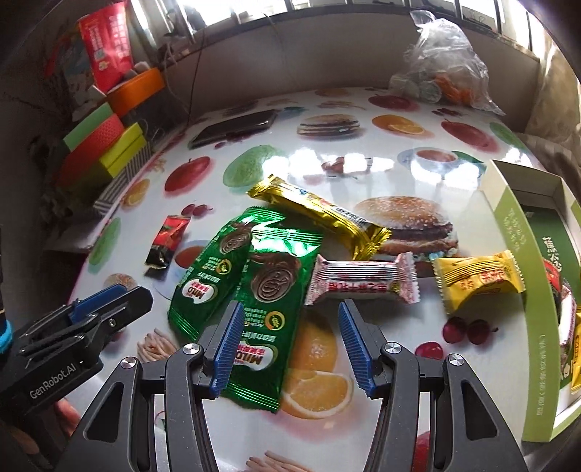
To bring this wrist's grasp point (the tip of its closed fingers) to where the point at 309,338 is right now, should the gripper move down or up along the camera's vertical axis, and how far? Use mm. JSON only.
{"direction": "down", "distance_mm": 21}

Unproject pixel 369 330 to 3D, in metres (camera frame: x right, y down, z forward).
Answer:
(0.035, 0.036, 0.088)

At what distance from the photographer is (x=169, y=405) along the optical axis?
47 mm

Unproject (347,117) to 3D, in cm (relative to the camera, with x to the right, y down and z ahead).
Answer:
(9.0, -20.4, 29.9)

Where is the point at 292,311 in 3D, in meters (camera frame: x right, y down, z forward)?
(0.002, 0.040, 0.136)

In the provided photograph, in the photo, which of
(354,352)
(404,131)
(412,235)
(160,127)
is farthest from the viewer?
(160,127)

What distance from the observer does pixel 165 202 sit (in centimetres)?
27.4

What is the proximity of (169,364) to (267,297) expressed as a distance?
0.272 feet

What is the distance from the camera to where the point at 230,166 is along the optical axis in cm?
27.9

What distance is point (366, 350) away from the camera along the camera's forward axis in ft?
0.247

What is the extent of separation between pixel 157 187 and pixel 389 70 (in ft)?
1.807

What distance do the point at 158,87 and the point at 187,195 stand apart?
1.510ft

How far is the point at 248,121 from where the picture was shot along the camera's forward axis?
0.348 meters

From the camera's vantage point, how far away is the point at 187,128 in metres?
0.468

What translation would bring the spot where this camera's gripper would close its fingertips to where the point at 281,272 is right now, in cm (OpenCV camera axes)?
(-0.7, -2.0, 1.9)

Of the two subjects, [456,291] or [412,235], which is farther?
[412,235]

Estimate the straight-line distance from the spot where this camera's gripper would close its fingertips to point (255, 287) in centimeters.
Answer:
3.0

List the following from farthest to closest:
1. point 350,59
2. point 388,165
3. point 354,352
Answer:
point 350,59, point 388,165, point 354,352

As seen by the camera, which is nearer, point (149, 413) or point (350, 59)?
point (149, 413)

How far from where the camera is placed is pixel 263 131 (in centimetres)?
32.4

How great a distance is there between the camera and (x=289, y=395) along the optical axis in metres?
0.115

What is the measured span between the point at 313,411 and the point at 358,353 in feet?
0.201

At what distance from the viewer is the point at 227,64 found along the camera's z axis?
1.347 feet

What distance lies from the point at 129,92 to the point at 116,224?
1.159ft

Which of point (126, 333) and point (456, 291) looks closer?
point (456, 291)

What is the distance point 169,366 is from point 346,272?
10.8cm

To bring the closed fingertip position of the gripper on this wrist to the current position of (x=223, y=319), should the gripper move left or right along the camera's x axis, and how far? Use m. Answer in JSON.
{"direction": "left", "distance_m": 0.032}
